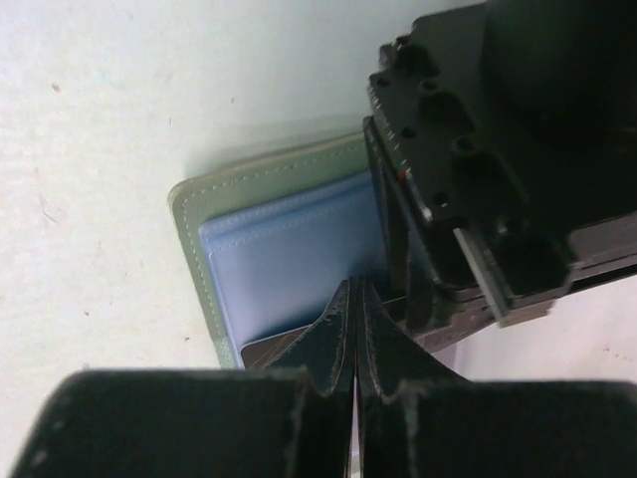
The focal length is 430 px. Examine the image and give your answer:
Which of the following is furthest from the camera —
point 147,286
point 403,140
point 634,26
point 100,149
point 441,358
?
point 441,358

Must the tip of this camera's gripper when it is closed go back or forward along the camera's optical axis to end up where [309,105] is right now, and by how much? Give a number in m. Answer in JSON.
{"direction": "back", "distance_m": 0.022}

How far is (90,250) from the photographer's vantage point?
0.125 m

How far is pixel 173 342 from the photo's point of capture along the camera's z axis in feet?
0.489

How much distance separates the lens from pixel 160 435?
3.1cm

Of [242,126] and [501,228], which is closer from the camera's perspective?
[501,228]

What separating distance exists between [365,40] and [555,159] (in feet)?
0.238

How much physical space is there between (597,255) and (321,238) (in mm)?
86

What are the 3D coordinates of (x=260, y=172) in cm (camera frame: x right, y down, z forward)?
(-1.7, -1.9, 12.8)

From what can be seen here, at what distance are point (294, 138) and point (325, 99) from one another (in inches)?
0.59

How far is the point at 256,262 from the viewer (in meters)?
0.138

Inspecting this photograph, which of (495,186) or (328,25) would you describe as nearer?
(495,186)

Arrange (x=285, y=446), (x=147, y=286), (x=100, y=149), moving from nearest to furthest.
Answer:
(x=285, y=446) → (x=100, y=149) → (x=147, y=286)

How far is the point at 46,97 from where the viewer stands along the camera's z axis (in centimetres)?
10.5

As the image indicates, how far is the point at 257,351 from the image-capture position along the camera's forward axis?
151 mm

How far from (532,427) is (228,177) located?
0.360ft

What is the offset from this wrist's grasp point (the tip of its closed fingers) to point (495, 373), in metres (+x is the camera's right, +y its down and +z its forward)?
(0.088, 0.061, 0.088)

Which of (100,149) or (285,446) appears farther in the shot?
(100,149)

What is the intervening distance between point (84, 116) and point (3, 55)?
18mm

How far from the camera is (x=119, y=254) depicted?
12.9 cm

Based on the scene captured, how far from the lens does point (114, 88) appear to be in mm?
109

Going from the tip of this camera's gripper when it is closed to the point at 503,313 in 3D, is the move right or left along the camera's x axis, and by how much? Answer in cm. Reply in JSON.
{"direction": "right", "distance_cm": 1.8}

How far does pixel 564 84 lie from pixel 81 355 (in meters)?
0.148

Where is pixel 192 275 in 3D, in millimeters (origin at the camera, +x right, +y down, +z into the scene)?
(-38, 11, 136)

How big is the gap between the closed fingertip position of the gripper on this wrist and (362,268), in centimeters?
0.8

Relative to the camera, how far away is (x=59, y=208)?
0.385 ft

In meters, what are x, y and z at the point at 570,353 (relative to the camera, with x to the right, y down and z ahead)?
(0.162, 0.073, 0.260)
